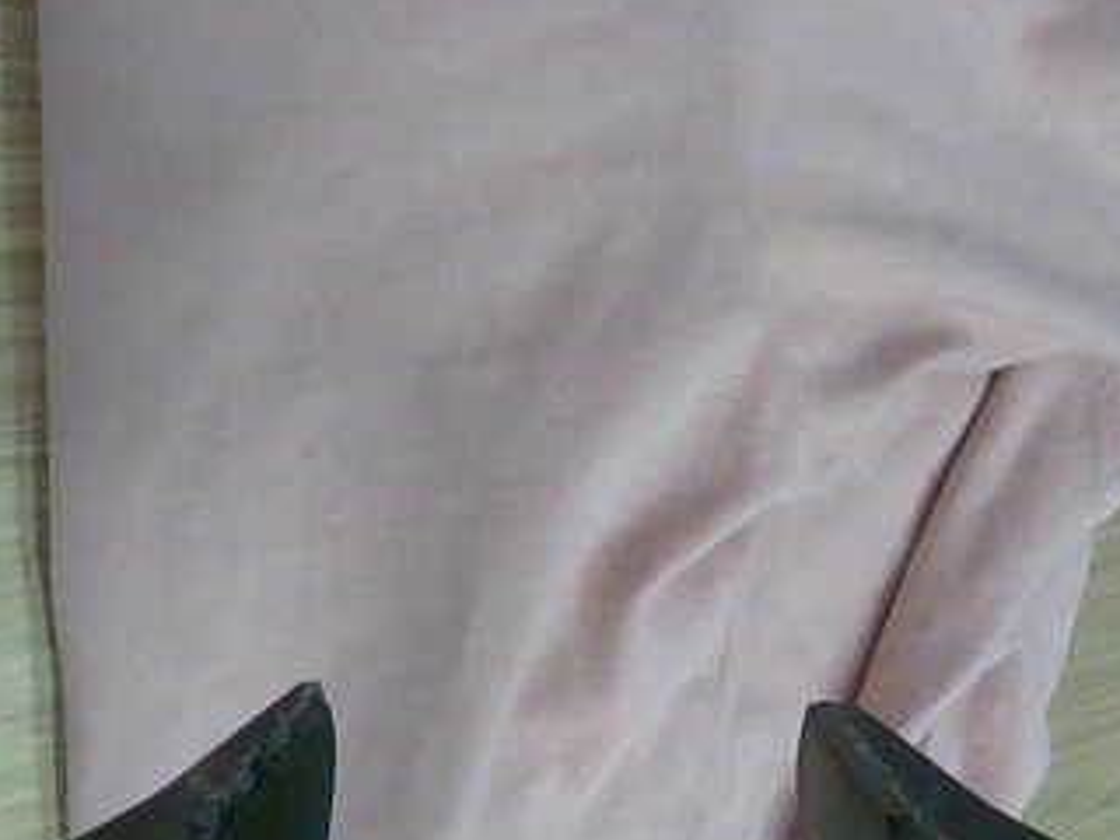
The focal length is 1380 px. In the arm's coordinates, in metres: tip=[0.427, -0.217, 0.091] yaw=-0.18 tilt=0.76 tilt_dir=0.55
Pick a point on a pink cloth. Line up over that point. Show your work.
Pink cloth: at (677, 173)
Going straight down, the gripper lands at: (300, 520)
Offset right in the image: about 0.063 m
Offset up in the image: about 0.046 m
Image right, in the arm's axes = (cos(yaw), sin(yaw)) = (cos(-0.18), sin(-0.18)) = (0.984, -0.179)
Image up, in the arm's axes = (-sin(yaw), cos(yaw)) = (0.179, 0.984)
Move = offset right * image right + offset up * image up = 0.063 * (0.984, -0.179) + 0.046 * (0.179, 0.984) = (0.070, 0.034) m
Goal = tip + move = (0.427, -0.217) + (0.070, 0.034) = (0.497, -0.183) m
Distance to move = sqrt(0.070^2 + 0.034^2) = 0.078 m
Lined up to begin with (within 0.02 m)? 0.078 >= 0.02, so no
